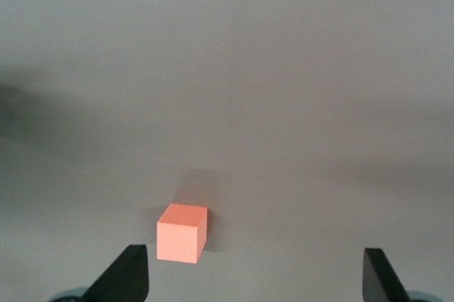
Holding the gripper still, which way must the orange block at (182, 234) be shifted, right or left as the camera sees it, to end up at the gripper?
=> right
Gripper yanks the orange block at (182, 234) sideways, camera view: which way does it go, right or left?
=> right
